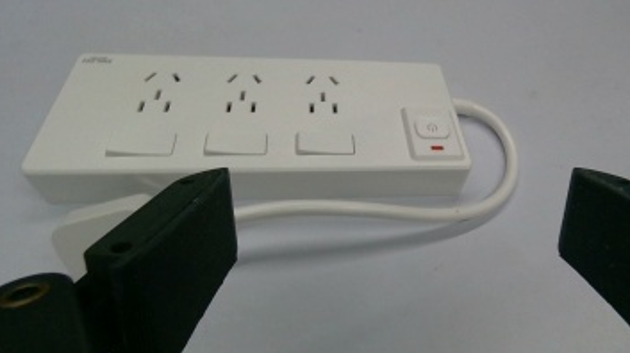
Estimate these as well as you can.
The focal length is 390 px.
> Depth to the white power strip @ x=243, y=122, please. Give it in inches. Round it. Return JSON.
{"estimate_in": 8}
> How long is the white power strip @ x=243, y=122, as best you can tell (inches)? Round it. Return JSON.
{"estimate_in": 8}
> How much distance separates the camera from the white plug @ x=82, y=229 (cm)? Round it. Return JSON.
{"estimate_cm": 15}
